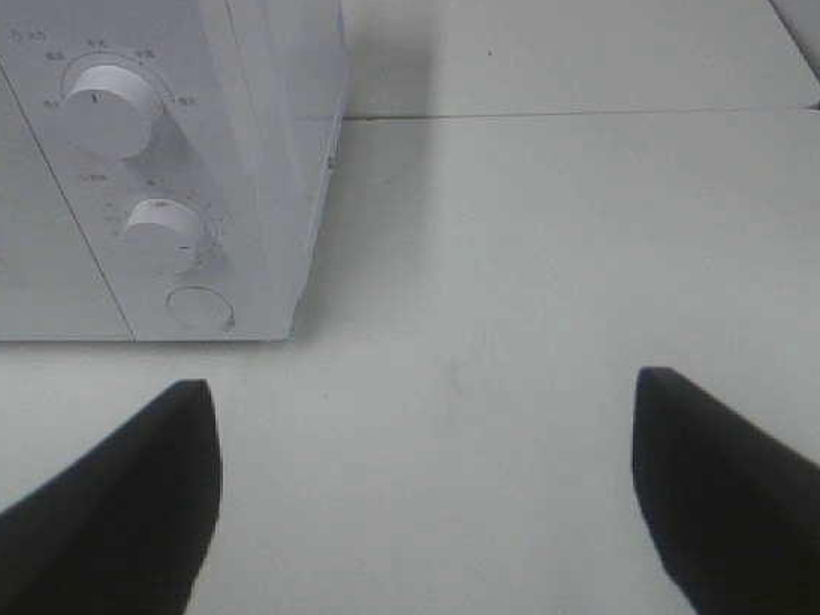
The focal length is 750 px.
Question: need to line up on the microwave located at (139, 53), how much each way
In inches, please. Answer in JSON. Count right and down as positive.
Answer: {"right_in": -4.4, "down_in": -1.2}

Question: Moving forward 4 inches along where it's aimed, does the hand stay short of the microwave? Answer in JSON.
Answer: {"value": true}

